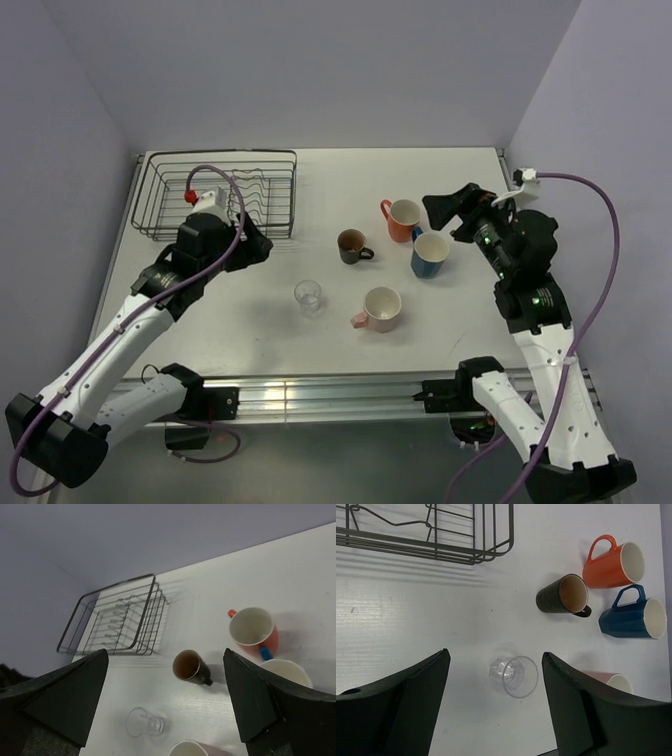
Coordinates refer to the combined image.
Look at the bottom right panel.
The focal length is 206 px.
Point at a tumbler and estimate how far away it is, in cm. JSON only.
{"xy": [515, 675], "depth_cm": 38.4}
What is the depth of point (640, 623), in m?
0.397
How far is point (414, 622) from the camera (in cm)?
31.0
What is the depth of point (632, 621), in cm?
41.3
